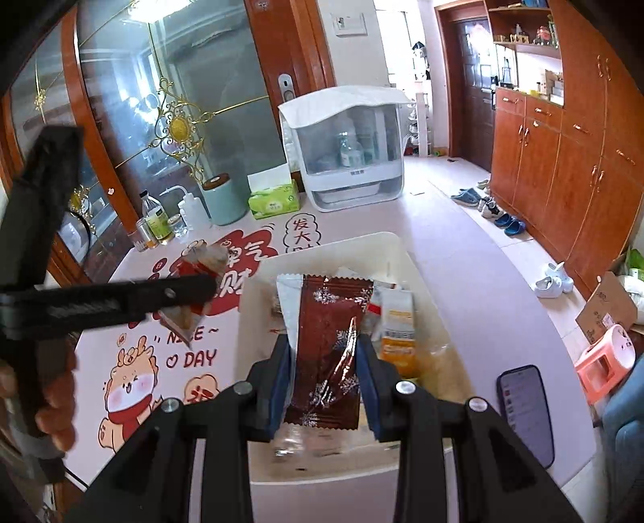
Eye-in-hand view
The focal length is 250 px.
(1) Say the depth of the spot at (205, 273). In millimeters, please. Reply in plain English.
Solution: Measured from the camera, the spot at (205, 273) is 155 millimeters away.
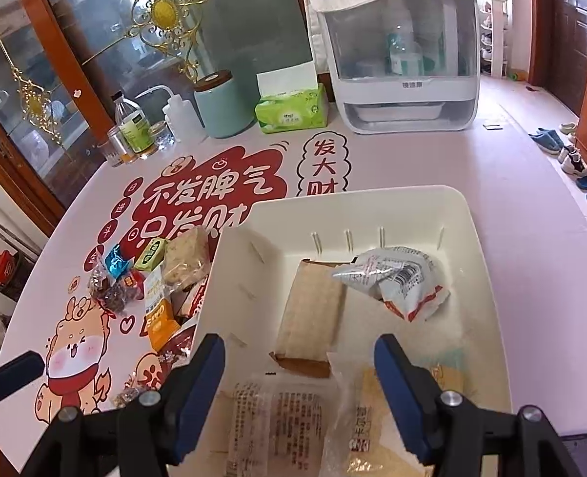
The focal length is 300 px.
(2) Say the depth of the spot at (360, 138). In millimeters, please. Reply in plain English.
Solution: Measured from the camera, the spot at (360, 138) is 499 millimeters away.
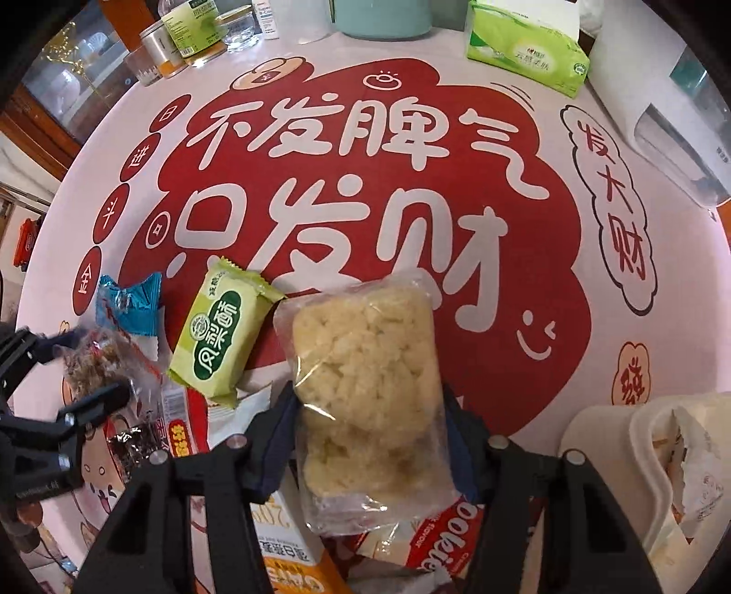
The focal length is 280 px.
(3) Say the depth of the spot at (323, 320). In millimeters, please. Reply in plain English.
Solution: Measured from the camera, the spot at (323, 320) is 109 millimeters away.
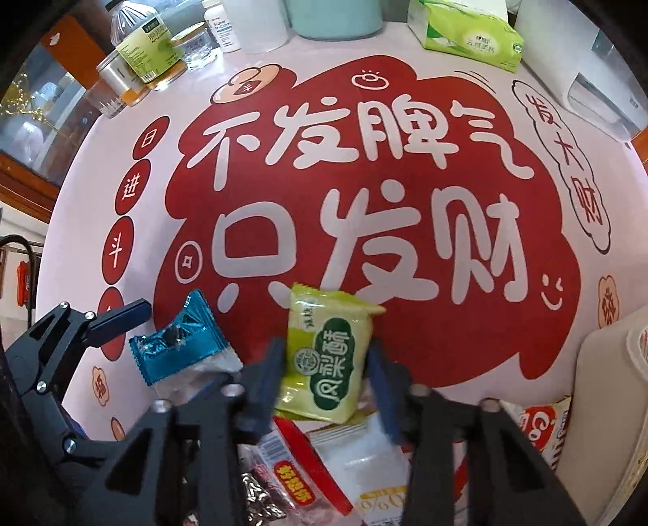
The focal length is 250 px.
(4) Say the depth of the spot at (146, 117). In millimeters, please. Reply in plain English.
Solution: Measured from the camera, the spot at (146, 117) is 205 millimeters away.
